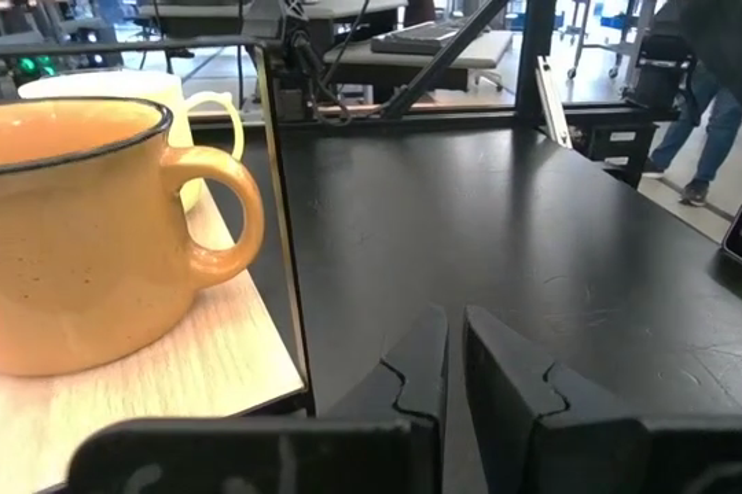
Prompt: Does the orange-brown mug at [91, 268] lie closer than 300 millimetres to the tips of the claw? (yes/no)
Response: yes

